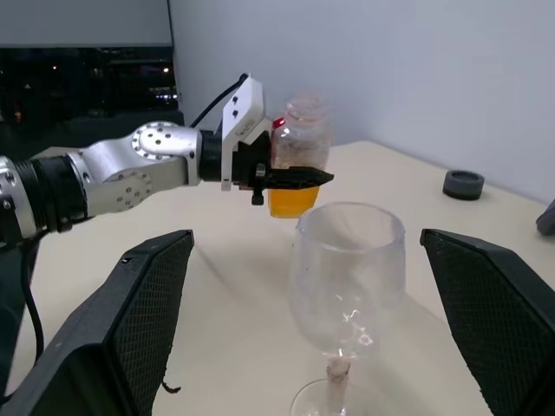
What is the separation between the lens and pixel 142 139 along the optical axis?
31.8cm

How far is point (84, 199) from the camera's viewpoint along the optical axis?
284mm

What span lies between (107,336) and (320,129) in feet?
0.938

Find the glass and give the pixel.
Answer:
(346, 276)

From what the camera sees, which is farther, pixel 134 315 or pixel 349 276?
pixel 349 276

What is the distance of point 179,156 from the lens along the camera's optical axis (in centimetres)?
31.8

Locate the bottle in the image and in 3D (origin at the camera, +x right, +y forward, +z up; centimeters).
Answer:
[299, 157], at (2.3, 32.8, 4.8)

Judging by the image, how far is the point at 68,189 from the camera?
0.906ft

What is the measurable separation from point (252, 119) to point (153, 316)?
0.790ft

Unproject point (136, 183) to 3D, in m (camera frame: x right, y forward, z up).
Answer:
(-0.124, 0.305, 0.022)

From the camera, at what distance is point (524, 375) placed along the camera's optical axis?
0.062 metres

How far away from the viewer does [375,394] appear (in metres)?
0.269

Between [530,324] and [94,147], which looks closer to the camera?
[530,324]

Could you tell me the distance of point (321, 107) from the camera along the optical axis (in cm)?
31.2

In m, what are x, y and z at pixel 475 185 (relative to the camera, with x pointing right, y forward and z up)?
(0.330, 0.562, 0.038)

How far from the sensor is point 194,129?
0.335 metres

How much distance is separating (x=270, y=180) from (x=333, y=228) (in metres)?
0.145

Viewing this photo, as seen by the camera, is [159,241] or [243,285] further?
[243,285]
